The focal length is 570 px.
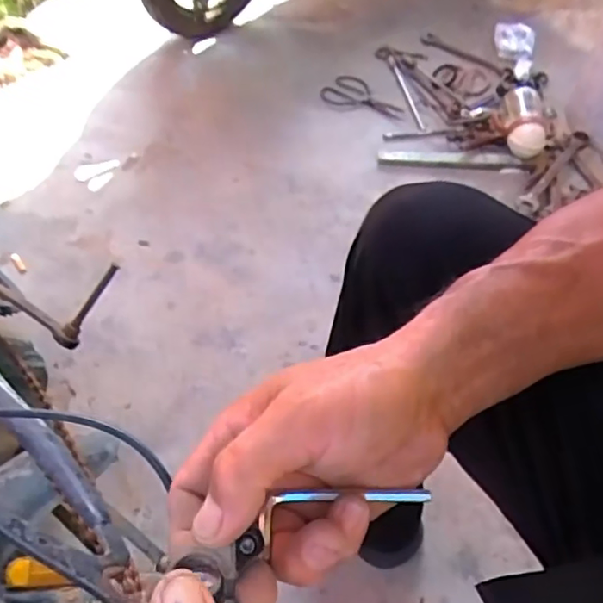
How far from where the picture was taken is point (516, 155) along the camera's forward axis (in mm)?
1163

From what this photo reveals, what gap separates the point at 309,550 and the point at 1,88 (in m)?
1.454

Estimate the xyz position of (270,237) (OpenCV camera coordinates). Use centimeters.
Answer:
(-5.8, -11.9, 105.2)

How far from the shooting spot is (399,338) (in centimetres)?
25.5

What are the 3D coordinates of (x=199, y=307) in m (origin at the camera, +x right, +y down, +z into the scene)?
(-0.173, 0.010, 0.964)

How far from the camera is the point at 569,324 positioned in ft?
0.991

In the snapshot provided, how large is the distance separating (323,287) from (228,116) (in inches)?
19.57

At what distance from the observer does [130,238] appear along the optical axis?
1.039 meters

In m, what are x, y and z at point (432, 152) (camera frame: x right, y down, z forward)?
(0.270, -0.307, 1.167)

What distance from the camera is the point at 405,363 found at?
242 millimetres

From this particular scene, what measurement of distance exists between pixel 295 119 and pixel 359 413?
1151 mm

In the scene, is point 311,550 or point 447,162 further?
point 447,162

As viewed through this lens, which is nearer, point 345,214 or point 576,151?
point 345,214

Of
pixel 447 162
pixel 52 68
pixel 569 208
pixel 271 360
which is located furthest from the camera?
pixel 52 68

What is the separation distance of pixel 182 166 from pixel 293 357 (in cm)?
47.9

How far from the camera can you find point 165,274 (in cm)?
99.5

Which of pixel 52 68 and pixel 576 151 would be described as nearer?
pixel 576 151

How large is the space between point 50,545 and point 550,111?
4.269 feet

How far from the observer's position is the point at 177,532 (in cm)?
23.7

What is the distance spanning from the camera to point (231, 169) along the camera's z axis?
1.138 m

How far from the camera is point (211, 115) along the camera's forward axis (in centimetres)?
126.2

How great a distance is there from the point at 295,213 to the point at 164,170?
275 mm

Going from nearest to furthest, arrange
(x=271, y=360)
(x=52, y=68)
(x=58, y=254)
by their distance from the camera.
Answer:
(x=271, y=360), (x=58, y=254), (x=52, y=68)
